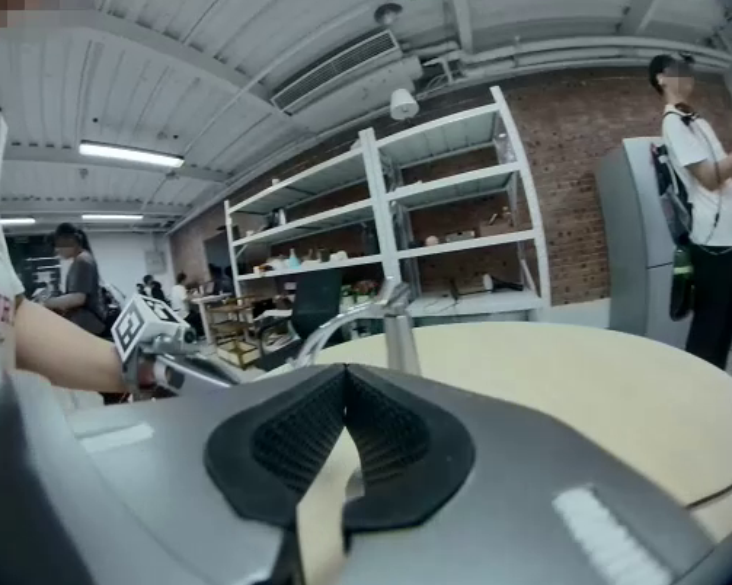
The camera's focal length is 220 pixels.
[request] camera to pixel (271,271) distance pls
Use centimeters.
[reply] 214.6 cm.
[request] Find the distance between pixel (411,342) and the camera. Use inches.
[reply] 6.4 in.
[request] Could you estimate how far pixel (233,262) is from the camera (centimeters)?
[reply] 235.2 cm.
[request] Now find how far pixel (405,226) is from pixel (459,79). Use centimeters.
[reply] 145.2 cm.
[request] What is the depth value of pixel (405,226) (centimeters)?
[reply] 189.9 cm.
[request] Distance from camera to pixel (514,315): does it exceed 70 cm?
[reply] Yes.
